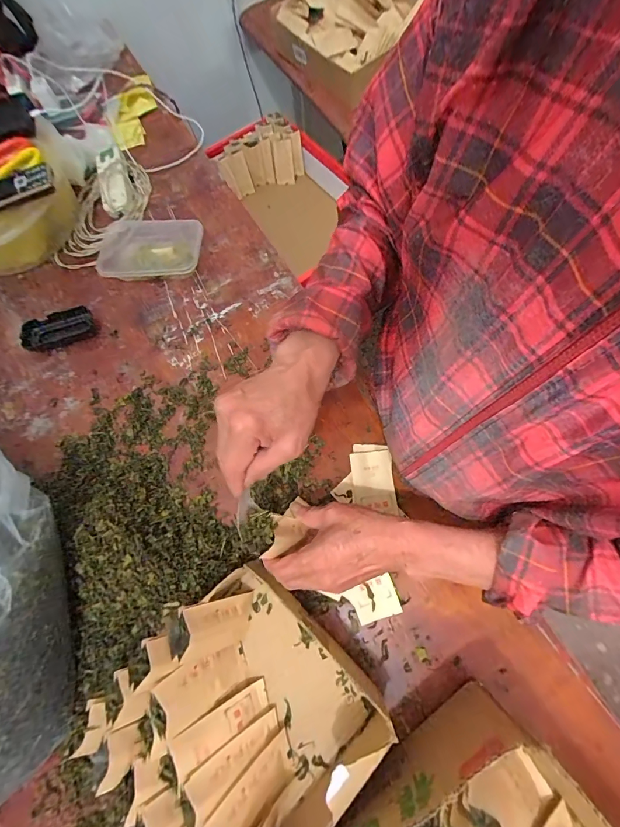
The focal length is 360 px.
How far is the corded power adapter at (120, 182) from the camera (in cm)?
68.3
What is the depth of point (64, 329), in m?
0.570
